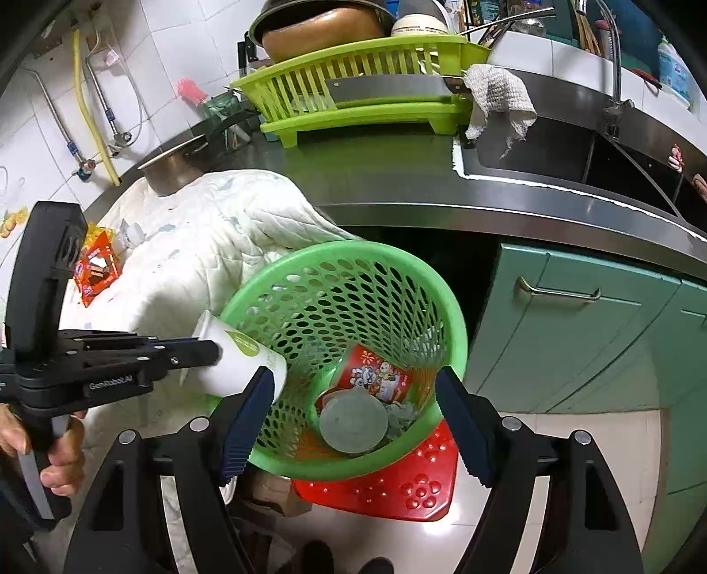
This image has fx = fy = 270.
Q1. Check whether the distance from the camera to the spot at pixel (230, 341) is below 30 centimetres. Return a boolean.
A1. true

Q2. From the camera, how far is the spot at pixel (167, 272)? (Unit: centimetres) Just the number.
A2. 27.1

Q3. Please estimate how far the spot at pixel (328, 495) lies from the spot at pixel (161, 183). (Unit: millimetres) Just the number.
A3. 723

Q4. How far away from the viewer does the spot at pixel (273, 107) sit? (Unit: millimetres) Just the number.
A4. 401

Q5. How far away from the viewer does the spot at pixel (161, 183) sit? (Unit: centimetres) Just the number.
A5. 46.8

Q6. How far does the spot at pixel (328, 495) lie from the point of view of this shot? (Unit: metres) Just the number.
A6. 0.366

